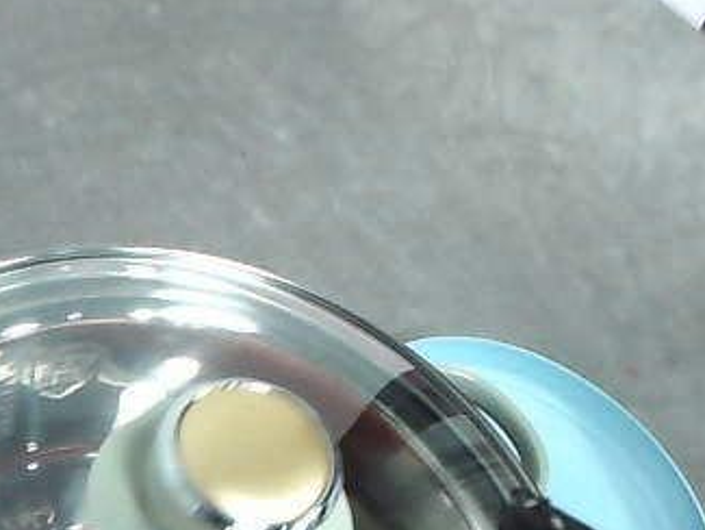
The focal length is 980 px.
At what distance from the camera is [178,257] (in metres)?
0.346

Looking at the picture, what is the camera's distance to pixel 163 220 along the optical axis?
57.2 cm

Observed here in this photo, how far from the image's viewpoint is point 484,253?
0.661 meters

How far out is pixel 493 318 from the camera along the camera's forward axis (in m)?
0.617

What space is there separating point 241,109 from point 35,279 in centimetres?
38.3

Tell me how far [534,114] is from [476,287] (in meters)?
0.235

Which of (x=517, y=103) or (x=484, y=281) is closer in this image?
(x=484, y=281)

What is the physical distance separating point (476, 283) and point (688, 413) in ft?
0.481

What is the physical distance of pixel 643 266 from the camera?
2.340 ft

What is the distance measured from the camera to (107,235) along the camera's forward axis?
1.789ft

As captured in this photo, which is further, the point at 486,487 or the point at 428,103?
the point at 428,103

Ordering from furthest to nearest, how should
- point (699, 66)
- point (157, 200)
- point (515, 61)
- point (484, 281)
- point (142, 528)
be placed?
point (699, 66) → point (515, 61) → point (484, 281) → point (157, 200) → point (142, 528)

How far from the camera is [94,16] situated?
2.281 ft

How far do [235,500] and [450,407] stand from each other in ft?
0.462

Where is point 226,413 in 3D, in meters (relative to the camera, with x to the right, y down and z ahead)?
(-0.031, 0.036, 0.237)

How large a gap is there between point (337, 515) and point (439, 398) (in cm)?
10.5

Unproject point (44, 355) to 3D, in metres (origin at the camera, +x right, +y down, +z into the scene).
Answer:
(-0.103, 0.030, 0.320)

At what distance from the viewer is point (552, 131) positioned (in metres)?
0.803

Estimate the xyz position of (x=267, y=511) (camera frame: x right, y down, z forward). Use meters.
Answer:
(-0.019, 0.056, 0.221)

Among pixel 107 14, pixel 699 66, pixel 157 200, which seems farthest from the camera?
pixel 699 66

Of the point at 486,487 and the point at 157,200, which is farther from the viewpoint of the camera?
the point at 157,200

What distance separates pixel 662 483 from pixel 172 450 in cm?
38.2

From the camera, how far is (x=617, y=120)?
2.791ft
